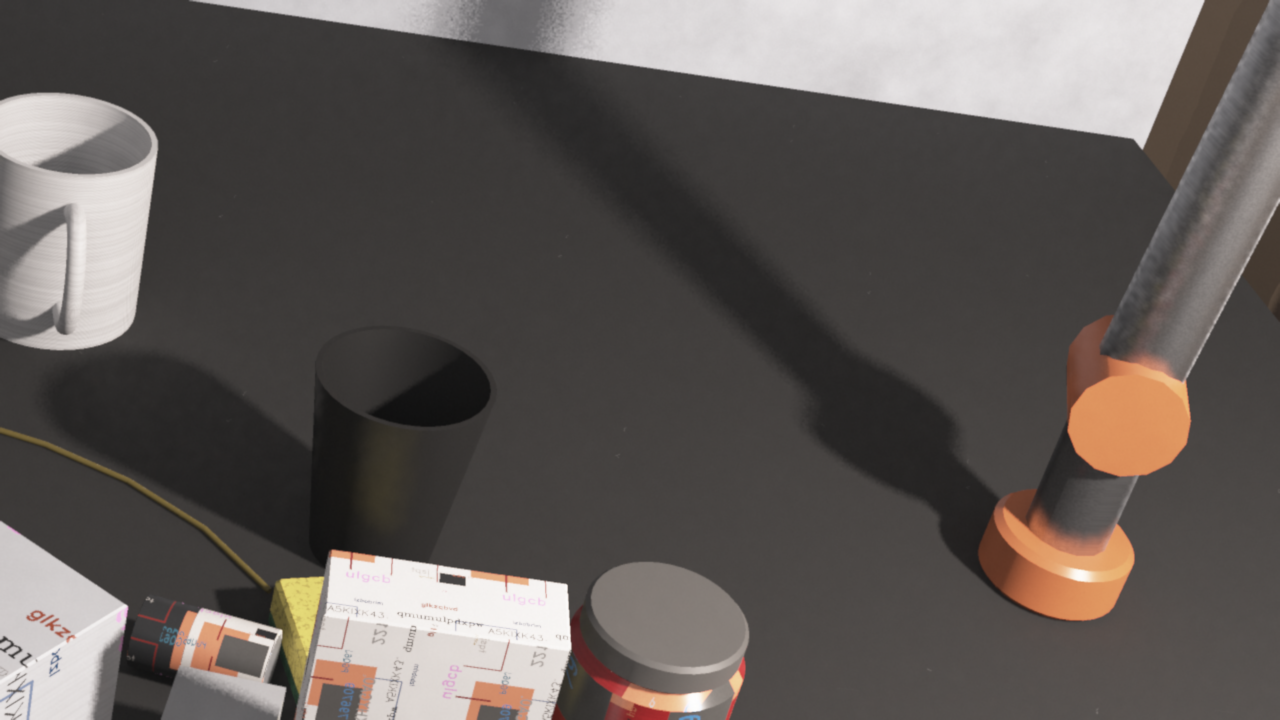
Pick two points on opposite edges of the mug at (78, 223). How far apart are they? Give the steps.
Real size ≈ 13.9 cm
Endpoints: (78, 95), (78, 348)
Apparent size = 348 - 95 = 253 px
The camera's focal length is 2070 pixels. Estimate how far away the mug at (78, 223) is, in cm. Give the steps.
Distance from the camera = focal length · real size / apparent size = 2070 · 13.9 / 253 = 113.7 cm
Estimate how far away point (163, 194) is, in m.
1.280
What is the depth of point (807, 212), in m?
1.477
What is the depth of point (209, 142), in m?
1.350
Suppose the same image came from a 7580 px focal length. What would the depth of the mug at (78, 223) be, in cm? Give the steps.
Distance from the camera = focal length · real size / apparent size = 7580 · 13.9 / 253 = 416.5 cm
